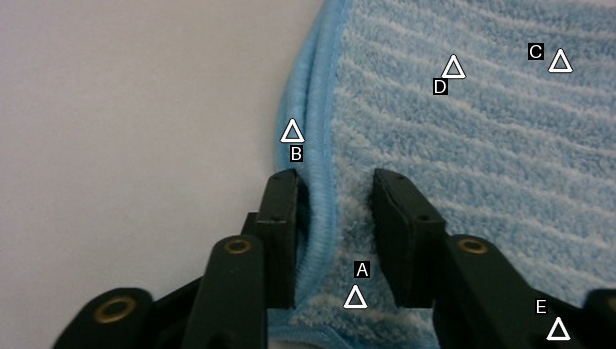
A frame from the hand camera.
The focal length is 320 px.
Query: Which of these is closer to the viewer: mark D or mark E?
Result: Mark E is closer to the camera.
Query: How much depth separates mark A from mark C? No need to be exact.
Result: 0.03 m, approximately.
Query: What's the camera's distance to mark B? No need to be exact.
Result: Looks like 0.09 m.
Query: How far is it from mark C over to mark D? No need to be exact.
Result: Roughly 0.04 m in a straight line.
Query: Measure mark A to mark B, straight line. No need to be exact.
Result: It comes to 0.05 m.
